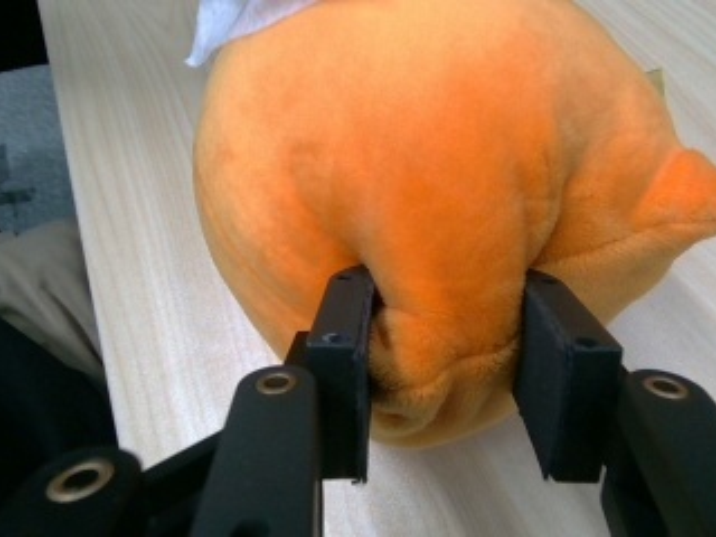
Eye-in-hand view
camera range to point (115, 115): 25.5cm
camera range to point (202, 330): 18.5cm
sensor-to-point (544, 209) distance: 8.5cm
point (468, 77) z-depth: 9.4cm
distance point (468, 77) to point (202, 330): 13.5cm
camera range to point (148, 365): 18.1cm
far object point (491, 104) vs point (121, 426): point (121, 426)
